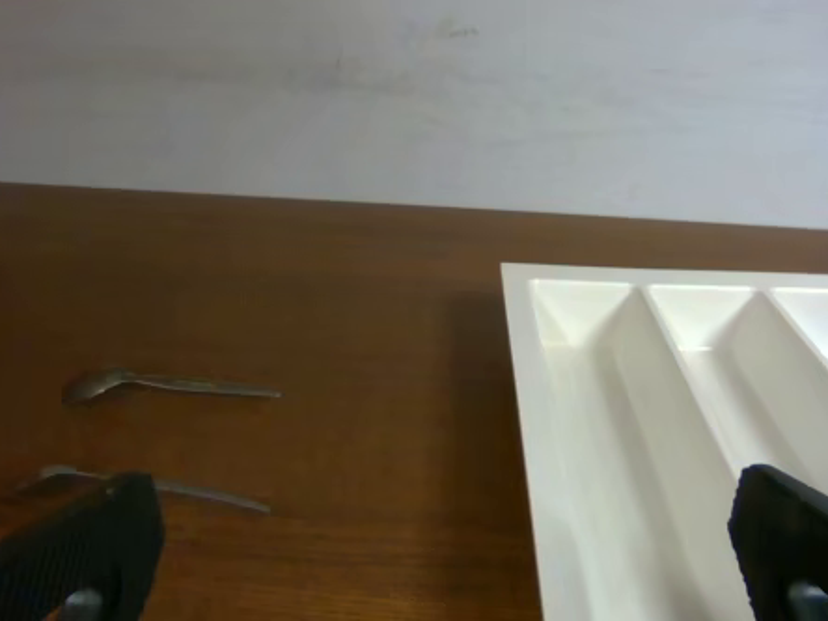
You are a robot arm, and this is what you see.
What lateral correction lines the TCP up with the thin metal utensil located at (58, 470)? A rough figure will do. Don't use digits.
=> Left: twenty centimetres
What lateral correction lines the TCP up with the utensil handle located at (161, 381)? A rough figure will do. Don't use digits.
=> Left: eighteen centimetres
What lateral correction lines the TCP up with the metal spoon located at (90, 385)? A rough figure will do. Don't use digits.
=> Left: twenty-two centimetres
